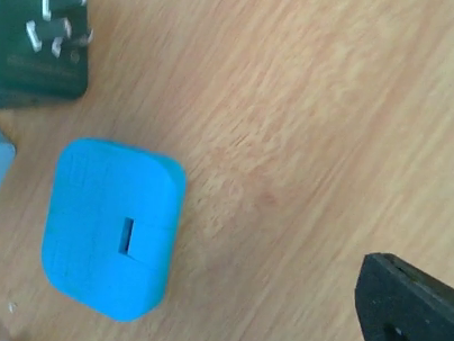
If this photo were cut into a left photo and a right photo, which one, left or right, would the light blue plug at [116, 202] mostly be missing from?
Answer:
right
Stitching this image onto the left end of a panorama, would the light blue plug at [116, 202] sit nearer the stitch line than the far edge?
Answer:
no
